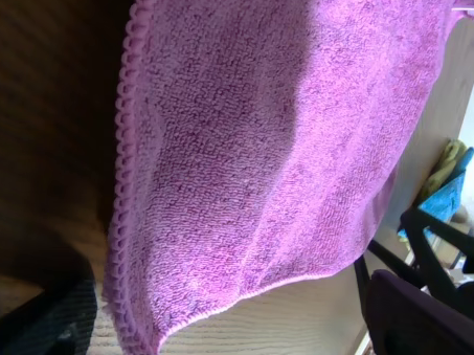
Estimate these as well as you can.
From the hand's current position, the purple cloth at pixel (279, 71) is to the right.
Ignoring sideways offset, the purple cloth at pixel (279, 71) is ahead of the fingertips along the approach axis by 5.3 centimetres.
